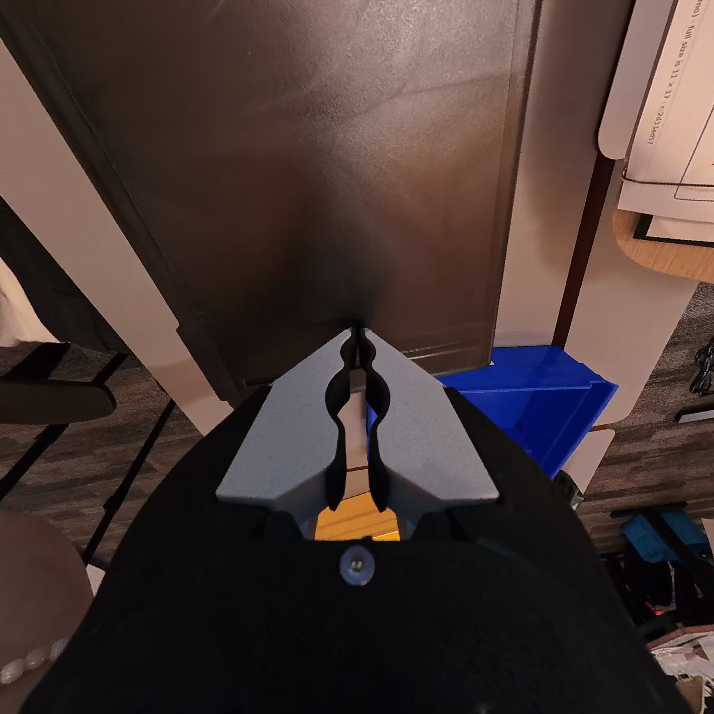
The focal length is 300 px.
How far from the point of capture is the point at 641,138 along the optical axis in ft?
0.653

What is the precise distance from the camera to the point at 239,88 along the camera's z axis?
0.096 metres

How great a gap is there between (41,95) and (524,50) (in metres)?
0.154

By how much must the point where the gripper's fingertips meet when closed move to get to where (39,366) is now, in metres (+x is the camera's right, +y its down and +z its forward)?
(-0.556, 0.030, 0.372)

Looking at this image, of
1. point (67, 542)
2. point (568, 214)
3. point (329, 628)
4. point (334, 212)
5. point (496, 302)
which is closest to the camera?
point (329, 628)

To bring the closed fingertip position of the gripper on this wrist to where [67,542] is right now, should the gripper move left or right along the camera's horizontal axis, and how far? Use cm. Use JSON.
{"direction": "left", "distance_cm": 22.1}

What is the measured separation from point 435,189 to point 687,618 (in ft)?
12.982

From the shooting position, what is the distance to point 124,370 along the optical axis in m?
1.335

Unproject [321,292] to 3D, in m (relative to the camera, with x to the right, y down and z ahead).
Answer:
(-0.017, -0.030, 0.140)

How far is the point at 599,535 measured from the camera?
272.3 cm

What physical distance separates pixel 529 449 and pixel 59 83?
2.066 ft

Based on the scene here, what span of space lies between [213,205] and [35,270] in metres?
0.441

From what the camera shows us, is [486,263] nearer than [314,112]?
No

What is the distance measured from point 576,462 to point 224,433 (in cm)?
79.7

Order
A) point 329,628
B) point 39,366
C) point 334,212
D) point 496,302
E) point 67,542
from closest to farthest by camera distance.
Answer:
1. point 329,628
2. point 334,212
3. point 496,302
4. point 67,542
5. point 39,366

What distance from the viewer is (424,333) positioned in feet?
0.522

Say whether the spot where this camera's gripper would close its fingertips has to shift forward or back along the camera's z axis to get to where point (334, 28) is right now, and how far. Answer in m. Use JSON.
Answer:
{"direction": "back", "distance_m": 0.063}

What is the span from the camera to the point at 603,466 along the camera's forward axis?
6.687ft

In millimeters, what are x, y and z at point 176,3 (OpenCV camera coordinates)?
(-51, -99, 84)

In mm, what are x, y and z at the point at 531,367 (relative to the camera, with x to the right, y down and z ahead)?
(229, 13, 393)

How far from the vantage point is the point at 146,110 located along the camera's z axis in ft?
0.320

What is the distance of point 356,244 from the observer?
0.128 metres

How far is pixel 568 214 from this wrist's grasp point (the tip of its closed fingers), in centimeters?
32.9

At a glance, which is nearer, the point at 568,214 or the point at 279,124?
the point at 279,124

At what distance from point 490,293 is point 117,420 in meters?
1.899

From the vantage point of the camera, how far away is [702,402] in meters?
1.671

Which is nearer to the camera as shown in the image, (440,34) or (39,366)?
(440,34)
